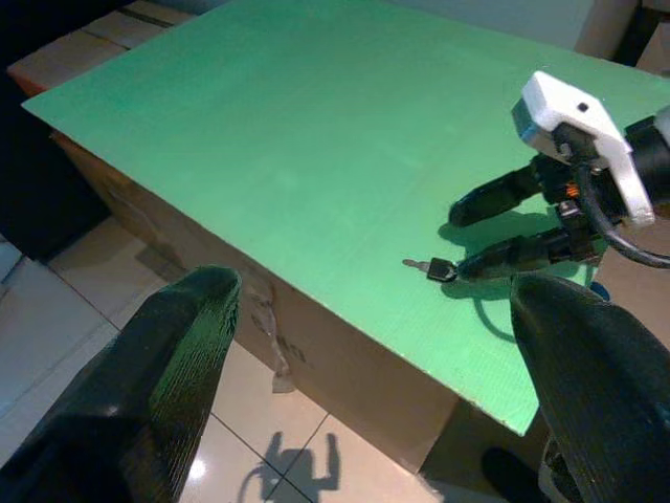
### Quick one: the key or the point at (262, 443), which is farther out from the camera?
point at (262, 443)

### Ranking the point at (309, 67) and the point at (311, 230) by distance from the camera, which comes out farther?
point at (309, 67)

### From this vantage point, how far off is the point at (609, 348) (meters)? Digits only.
0.066

